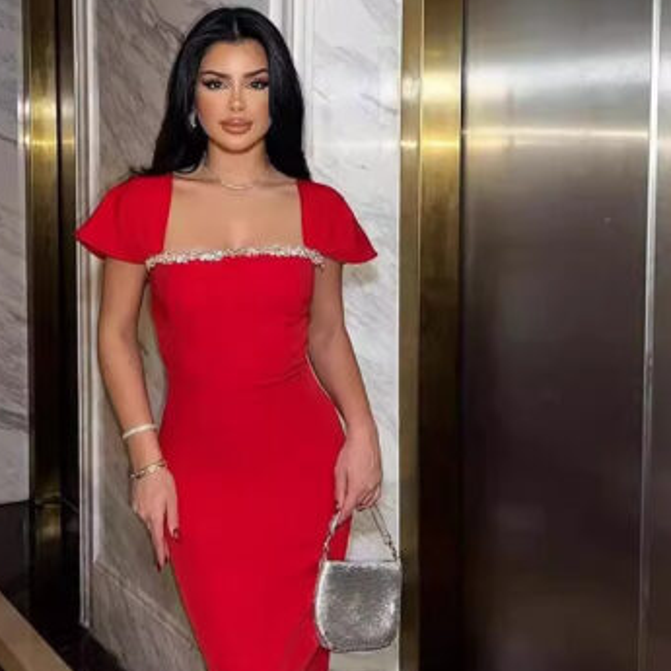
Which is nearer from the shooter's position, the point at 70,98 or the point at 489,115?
the point at 489,115

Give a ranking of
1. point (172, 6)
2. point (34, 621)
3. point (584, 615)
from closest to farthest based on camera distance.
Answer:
point (584, 615)
point (172, 6)
point (34, 621)

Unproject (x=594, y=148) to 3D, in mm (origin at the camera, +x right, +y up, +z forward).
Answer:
(527, 379, 2669)

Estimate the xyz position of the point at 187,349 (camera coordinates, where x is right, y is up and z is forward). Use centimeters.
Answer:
(-26, -2, 226)

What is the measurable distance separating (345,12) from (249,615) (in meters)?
1.42

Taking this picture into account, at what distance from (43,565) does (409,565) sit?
2.43 m

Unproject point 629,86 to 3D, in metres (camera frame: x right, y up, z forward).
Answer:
(0.57, 0.49, 2.57)

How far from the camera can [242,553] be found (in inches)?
89.1

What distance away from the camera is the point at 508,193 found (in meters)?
2.89

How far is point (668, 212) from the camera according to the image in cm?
251

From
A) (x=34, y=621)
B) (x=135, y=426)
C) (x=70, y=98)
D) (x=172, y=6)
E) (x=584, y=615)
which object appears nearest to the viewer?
(x=135, y=426)

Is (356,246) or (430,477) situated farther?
(430,477)

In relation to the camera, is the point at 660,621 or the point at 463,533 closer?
the point at 660,621

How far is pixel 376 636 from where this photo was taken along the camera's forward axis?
234 centimetres

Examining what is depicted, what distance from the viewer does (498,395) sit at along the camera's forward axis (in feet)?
9.74

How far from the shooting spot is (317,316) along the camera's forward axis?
246cm

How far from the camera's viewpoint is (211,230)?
228 cm

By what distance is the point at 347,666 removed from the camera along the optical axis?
3041mm

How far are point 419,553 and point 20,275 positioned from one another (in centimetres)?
337

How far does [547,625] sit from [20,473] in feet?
12.0

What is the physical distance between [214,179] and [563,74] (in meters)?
0.84

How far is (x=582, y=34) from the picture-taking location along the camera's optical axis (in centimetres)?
268

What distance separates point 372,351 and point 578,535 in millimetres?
639
